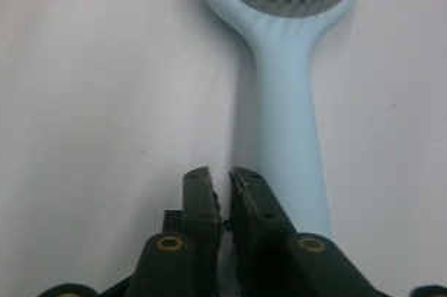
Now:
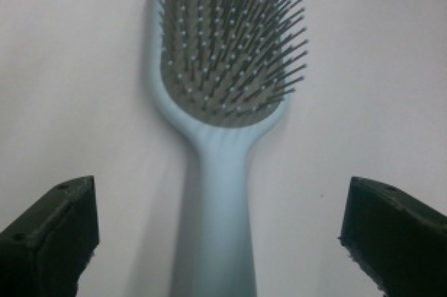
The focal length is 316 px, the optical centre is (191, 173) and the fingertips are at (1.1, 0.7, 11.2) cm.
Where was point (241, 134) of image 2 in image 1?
[305, 24]
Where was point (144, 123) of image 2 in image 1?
[189, 23]
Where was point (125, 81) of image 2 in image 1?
out of view
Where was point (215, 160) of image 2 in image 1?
[276, 54]
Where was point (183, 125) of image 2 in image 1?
[237, 16]
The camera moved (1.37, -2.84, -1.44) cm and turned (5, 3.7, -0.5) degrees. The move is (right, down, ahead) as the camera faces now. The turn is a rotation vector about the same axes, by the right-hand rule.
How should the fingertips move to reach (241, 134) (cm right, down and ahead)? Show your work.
Match in image 1: (305, 24)
Lens distortion: small
With the camera's turn undone = (305, 24) rotated by (-5, -3.7, 0.5) degrees = (280, 60)
Parallax in y = 60 - 134 = -74 px
Pixels from centre = 60 - 173 = -113 px
Depth = (focal length · move down - pixels from centre · move ahead) / parallax = (316 · (-2.84) - (-113) · (-1.44)) / (-74) = (-897.44 - 162.72) / (-74) = -1060.16 / (-74) = 14.3 cm
Right of the camera = (x - centre x) · depth / focal length = (241 - 191) · 14.3 / 316 = 2.3 cm
Down from the camera = (y - centre y) · depth / focal length = (134 - 173) · 14.3 / 316 = -1.8 cm
Offset = (right, down, depth) - fingertips = (2.3, -1.8, 14.3) - (1.1, 0.7, 11.2) = (1.2, -2.5, 3.1) cm
Between the fingers? no
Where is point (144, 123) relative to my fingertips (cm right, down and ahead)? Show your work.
Match in image 1: (189, 23)
Lens distortion: small
With the camera's turn undone = (189, 23) rotated by (-5, -3.7, 0.5) degrees = (170, 55)
Parallax in y = 55 - 123 = -68 px
Pixels from centre = 55 - 173 = -118 px
Depth = (focal length · move down - pixels from centre · move ahead) / parallax = (316 · (-2.84) - (-118) · (-1.44)) / (-68) = (-897.44 - 169.92) / (-68) = -1067.36 / (-68) = 15.7 cm
Right of the camera = (x - centre x) · depth / focal length = (144 - 191) · 15.7 / 316 = -2.3 cm
Down from the camera = (y - centre y) · depth / focal length = (123 - 173) · 15.7 / 316 = -2.5 cm
Offset = (right, down, depth) - fingertips = (-2.3, -2.5, 15.7) - (1.1, 0.7, 11.2) = (-3.4, -3.2, 4.5) cm
Between the fingers? no
